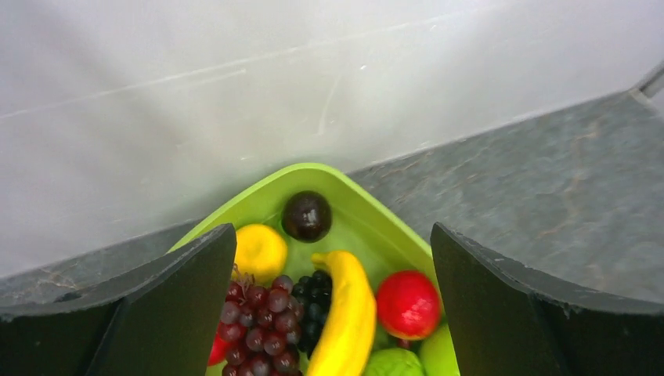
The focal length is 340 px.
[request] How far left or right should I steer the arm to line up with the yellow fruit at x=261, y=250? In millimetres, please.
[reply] Probably 83 millimetres to the left.
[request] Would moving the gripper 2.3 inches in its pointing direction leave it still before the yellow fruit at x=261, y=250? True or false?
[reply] true
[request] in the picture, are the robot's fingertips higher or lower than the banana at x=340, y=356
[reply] The robot's fingertips are higher in the picture.
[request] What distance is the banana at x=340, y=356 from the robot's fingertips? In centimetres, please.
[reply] Close to 20.2 centimetres.
